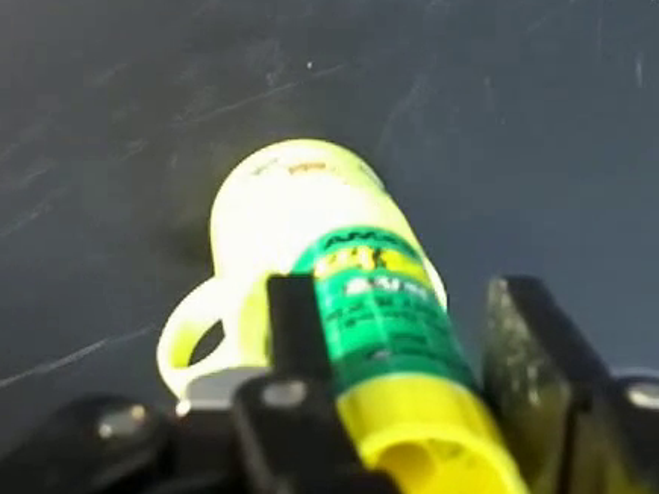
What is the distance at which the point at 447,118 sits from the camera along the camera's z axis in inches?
20.02

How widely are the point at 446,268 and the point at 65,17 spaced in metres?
0.216

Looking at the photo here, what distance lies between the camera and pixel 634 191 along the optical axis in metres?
0.542

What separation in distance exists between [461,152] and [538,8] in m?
0.072

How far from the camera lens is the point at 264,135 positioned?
0.497 meters

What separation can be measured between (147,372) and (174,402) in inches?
0.87

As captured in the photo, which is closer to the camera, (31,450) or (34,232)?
(31,450)

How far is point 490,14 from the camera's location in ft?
1.607

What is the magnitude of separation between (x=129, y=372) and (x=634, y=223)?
0.254 metres

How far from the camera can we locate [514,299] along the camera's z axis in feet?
0.552

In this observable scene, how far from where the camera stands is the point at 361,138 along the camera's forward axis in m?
0.505

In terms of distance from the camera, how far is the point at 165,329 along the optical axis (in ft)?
1.651

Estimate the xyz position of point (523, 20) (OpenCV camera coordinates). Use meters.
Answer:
(0.083, -0.099, 0.494)

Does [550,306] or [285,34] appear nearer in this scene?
[550,306]

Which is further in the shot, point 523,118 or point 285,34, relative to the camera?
point 523,118

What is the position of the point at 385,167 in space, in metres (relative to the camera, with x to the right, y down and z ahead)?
(0.025, -0.036, 0.513)

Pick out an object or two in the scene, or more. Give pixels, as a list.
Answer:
- mug (281,205)

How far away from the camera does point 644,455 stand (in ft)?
0.400
